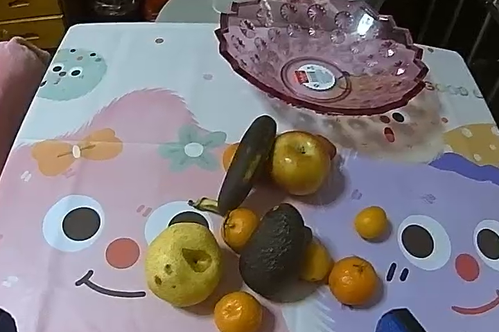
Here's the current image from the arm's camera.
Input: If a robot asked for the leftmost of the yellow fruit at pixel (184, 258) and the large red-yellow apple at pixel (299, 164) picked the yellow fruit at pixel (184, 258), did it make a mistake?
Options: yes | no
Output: no
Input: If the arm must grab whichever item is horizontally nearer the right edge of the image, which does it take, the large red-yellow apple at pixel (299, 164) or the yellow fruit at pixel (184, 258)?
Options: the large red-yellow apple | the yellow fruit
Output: the large red-yellow apple
